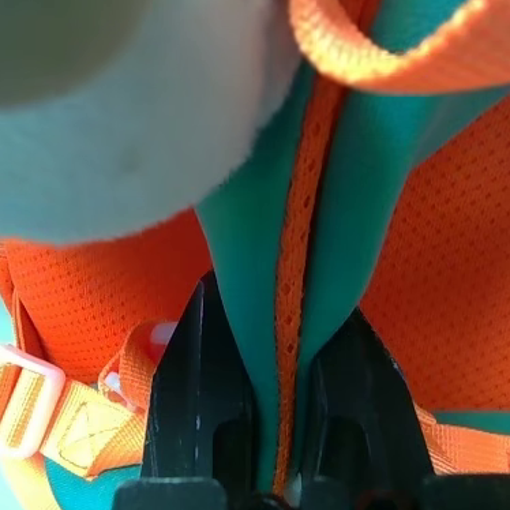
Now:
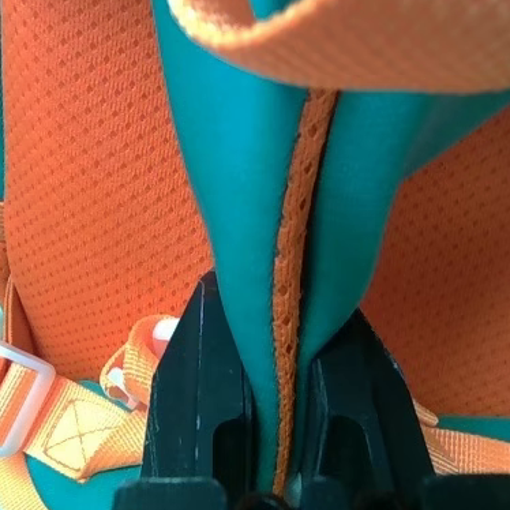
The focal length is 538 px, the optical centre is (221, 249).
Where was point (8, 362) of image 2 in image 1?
[19, 368]
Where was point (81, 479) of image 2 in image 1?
[88, 477]
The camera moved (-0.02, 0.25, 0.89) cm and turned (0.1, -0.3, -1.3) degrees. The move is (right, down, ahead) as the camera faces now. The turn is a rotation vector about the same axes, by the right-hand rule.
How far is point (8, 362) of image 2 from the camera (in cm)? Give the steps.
Match in image 1: (19, 368)
Lens distortion: small
Corrected for the turn = (19, 368) rotated by (-0.1, 0.3, 1.3) degrees = (19, 364)
Disparity in x = 19 - 8 = 11 px
Pixels from centre = 19 - 221 = -202 px
Depth = (focal length · move right - pixels from centre · move ahead) / disparity = (538 · (-0.02) - (-202) · 0.89) / 11 = (-10.76 - (-179.78)) / 11 = 169.02 / 11 = 15.4 cm
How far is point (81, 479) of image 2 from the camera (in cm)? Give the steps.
Match in image 1: (88, 477)
Lens distortion: small
Corrected for the turn = (88, 477) rotated by (-0.1, 0.3, 1.3) degrees = (86, 475)
Disparity in x = 86 - 81 = 5 px, too small to triangulate
Estimated depth ≈ 14.2 cm
